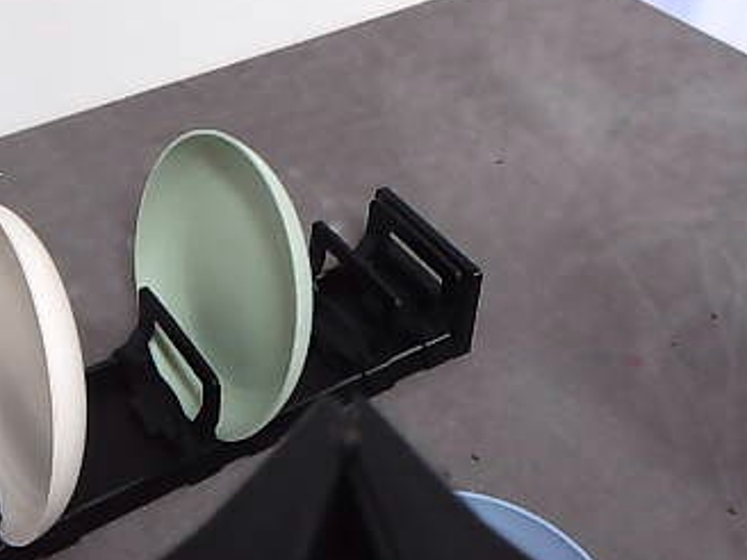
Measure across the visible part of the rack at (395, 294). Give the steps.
Real size ≈ 12.9 cm
Edges: (141, 290), (211, 472)
Size in pixels = √((211 − 141)² + (472 − 290)²) = 195 px
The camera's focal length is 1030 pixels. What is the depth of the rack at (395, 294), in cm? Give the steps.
Depth = focal length × real size / size in pixels = 1030 × 12.9 / 195 = 68.1 cm
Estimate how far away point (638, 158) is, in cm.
95.6
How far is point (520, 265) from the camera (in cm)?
83.3
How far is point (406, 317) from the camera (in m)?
0.750
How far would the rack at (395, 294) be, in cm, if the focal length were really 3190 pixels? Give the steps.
Depth = focal length × real size / size in pixels = 3190 × 12.9 / 195 = 211.0 cm
